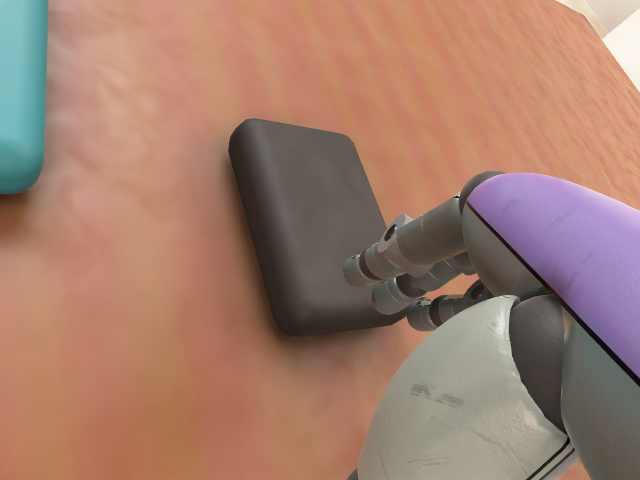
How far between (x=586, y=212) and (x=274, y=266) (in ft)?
0.53

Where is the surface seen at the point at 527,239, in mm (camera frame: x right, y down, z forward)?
(37, 0, 91)

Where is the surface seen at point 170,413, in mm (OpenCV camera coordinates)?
(-58, 67, 196)

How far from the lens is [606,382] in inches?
2.48

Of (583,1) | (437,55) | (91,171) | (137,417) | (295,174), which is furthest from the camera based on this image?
(583,1)

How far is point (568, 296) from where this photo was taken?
7.6 cm

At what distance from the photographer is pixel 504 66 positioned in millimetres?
599

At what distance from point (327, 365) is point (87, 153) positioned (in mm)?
150

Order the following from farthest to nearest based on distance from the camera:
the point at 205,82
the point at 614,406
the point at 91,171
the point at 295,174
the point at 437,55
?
the point at 437,55 > the point at 205,82 > the point at 295,174 > the point at 91,171 > the point at 614,406

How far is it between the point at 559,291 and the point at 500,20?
2.308 ft

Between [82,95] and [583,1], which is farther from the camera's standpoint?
[583,1]

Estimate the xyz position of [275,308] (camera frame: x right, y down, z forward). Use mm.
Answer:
(-20, 31, 232)

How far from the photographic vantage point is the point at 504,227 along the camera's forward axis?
100mm

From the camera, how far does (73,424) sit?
176 millimetres

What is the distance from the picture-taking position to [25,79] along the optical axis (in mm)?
200

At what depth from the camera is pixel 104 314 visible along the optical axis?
0.20 m

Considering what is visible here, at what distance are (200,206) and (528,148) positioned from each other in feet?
1.26

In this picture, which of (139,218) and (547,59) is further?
(547,59)

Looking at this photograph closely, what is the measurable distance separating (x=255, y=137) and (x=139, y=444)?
0.15 m

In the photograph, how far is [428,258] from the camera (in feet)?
0.51

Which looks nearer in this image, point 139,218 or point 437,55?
point 139,218

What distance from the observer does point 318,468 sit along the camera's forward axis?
0.716 feet

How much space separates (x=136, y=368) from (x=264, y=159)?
0.11m
